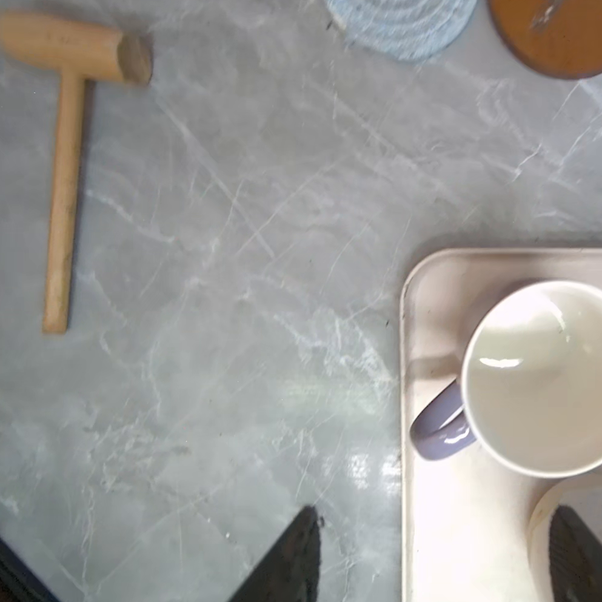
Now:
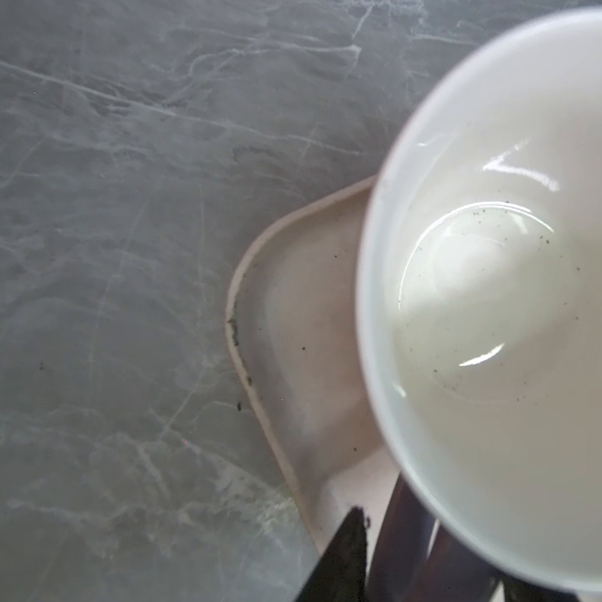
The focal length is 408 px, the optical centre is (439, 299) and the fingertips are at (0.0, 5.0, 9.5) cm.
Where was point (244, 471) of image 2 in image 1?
[377, 354]
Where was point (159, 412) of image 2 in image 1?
[351, 307]
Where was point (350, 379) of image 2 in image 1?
[446, 340]
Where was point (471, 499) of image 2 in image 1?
[480, 417]
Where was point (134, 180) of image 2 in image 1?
[383, 192]
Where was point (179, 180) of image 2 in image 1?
[404, 201]
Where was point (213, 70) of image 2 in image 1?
[442, 153]
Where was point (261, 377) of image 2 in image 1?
[407, 317]
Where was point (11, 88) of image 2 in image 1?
[347, 123]
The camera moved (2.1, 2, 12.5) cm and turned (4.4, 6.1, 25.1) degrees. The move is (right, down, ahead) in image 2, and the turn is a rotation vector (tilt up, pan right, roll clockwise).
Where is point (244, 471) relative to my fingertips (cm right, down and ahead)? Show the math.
In image 1: (377, 354)
Lens distortion: small
With the camera's turn undone = (377, 354) rotated by (-4.4, -6.1, -25.1) degrees = (369, 418)
Parallax in x = 369 - 244 = 125 px
Pixels from centre = 369 - 439 = -70 px
Depth = (focal length * move right - pixels from centre * move ahead) / parallax = (408 * 2.1 - (-70) * 12.5) / 125 = (856.8 - (-875)) / 125 = 1731.8 / 125 = 13.9 cm
Right of the camera ≈ -6.6 cm
Down from the camera ≈ 5.5 cm
Offset = (right, down, depth) - fingertips = (-6.6, 5.5, 13.9) - (0.0, 5.0, 9.5) = (-6.6, 0.5, 4.4) cm
Between the fingers? no
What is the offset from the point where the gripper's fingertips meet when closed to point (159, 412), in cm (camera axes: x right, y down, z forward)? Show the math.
In image 1: (351, 307)
Lens distortion: small
With the camera's turn undone = (351, 307) rotated by (-4.4, -6.1, -25.1) degrees = (324, 386)
Parallax in x = 324 - 159 = 165 px
Pixels from centre = 324 - 439 = -115 px
Depth = (focal length * move right - pixels from centre * move ahead) / parallax = (408 * 2.1 - (-115) * 12.5) / 165 = (856.8 - (-1437.5)) / 165 = 2294.3 / 165 = 13.9 cm
Right of the camera ≈ -9.5 cm
Down from the camera ≈ 3.6 cm
Offset = (right, down, depth) - fingertips = (-9.5, 3.6, 13.9) - (0.0, 5.0, 9.5) = (-9.5, -1.4, 4.4) cm
Between the fingers? no
